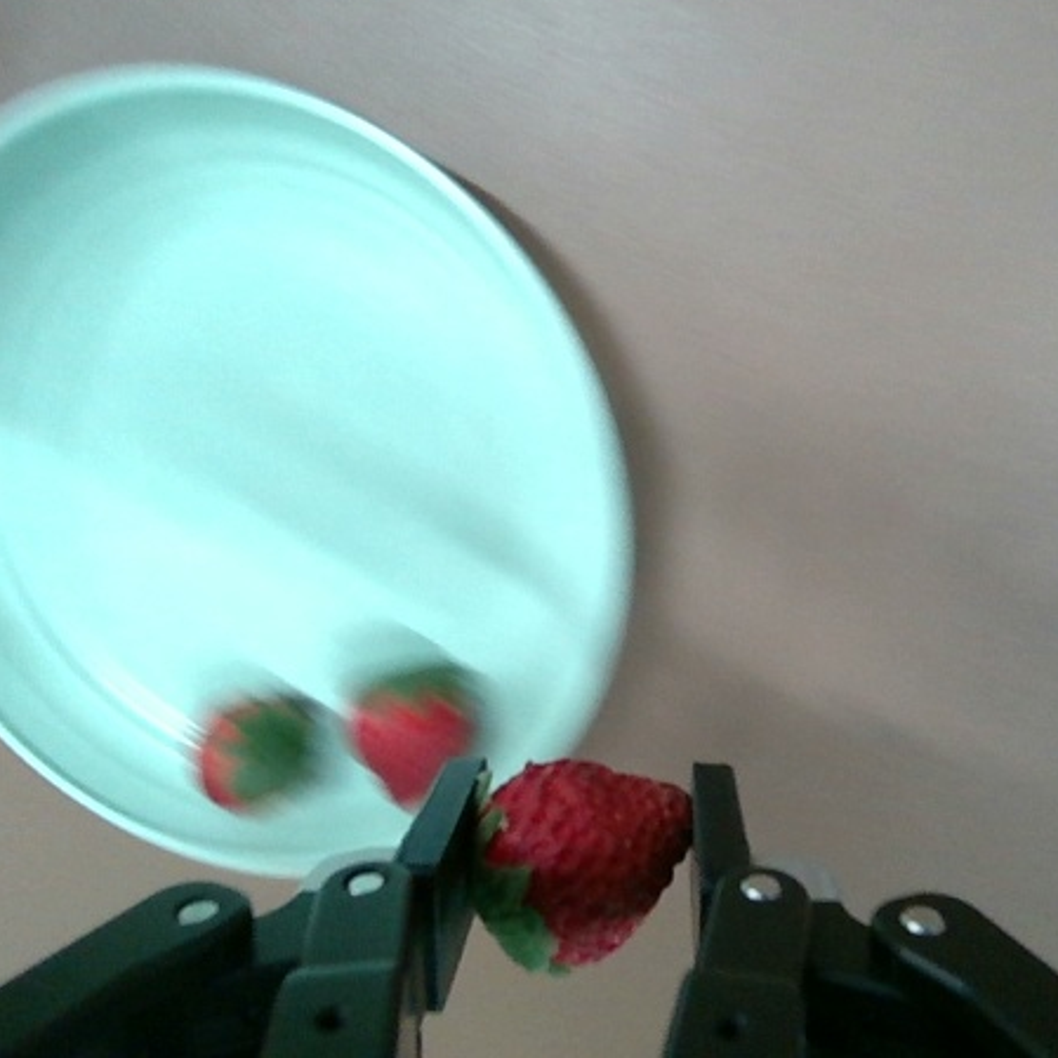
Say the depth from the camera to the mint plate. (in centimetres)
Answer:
About 23.3 centimetres
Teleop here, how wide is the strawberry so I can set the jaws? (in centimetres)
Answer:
About 2.9 centimetres
